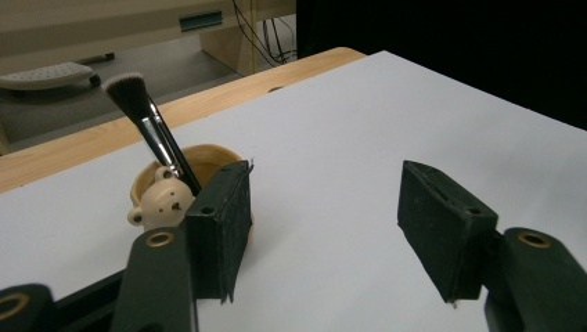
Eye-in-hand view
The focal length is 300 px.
<question>distance camera point (x=452, y=295)
(in inches) A rough figure will do.</question>
<answer>The depth is 3 inches.</answer>
<question>distance camera point (x=345, y=54)
(in inches) A rough figure will do.</question>
<answer>The depth is 25 inches.</answer>
<question>distance camera point (x=422, y=111)
(in inches) A rough figure will do.</question>
<answer>The depth is 17 inches.</answer>
<question>distance camera point (x=164, y=127)
(in inches) A rough figure will do.</question>
<answer>The depth is 8 inches.</answer>
